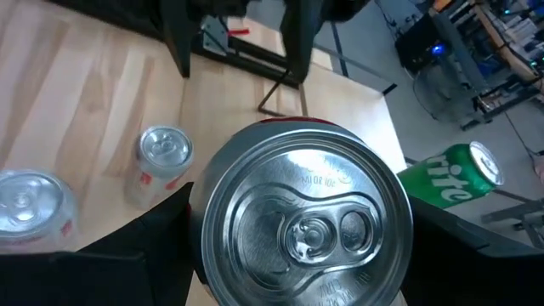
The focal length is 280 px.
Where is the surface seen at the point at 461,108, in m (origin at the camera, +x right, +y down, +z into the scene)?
(2.135, -0.460, 3.045)

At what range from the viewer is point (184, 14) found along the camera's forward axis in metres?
0.141

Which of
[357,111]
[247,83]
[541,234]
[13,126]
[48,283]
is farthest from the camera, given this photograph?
[541,234]

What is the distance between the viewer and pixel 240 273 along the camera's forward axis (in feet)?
0.220

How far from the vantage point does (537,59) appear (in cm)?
253.9

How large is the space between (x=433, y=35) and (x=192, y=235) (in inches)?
138.23

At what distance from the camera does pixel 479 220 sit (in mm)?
2345

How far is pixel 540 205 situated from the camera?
2132 mm

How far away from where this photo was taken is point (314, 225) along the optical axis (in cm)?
7.1

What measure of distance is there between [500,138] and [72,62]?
4.481 metres

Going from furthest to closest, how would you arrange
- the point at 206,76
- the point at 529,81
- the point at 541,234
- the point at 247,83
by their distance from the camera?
the point at 529,81, the point at 541,234, the point at 247,83, the point at 206,76

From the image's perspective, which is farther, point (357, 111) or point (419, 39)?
point (419, 39)

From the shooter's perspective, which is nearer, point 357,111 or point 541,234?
point 357,111

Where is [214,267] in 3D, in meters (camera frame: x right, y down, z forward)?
(-0.013, 0.028, 0.066)

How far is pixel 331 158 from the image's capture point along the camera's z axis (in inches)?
2.89

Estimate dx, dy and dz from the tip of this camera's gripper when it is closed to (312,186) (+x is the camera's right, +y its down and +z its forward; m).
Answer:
(0.000, -0.009, -0.037)

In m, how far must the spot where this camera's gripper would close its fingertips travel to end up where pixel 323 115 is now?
0.315

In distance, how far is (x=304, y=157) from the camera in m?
0.072

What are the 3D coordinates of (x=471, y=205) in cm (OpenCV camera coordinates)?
(176.3, 48.7, 239.5)

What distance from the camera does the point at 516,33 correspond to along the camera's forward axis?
2643 mm

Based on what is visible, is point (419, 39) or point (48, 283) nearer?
point (48, 283)

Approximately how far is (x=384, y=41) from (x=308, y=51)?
3580mm

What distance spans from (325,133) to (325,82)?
1.316ft

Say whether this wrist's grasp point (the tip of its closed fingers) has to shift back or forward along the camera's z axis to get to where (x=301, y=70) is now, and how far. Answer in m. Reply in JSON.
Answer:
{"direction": "forward", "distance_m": 0.044}

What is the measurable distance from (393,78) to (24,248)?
314.6 cm

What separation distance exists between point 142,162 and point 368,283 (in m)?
0.257

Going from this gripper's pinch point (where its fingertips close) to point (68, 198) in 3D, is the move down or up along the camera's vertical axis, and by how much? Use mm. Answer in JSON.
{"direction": "down", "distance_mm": 22}
